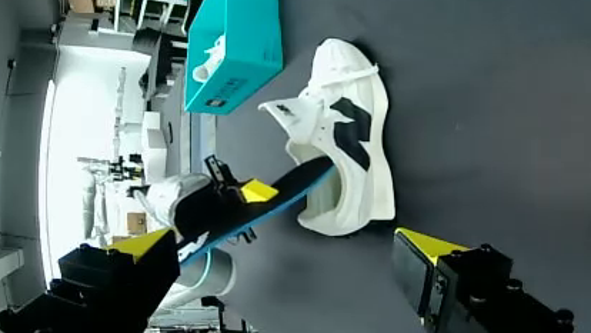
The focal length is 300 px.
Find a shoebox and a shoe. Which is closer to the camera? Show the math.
Shoebox: at (240, 9), depth ≈ 63.5 cm
Shoe: at (336, 122), depth ≈ 37.8 cm
Depths: 37.8 < 63.5
Closer to the camera: shoe
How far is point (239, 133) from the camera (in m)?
0.854
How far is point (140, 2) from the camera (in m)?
4.075
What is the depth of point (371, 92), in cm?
39.6
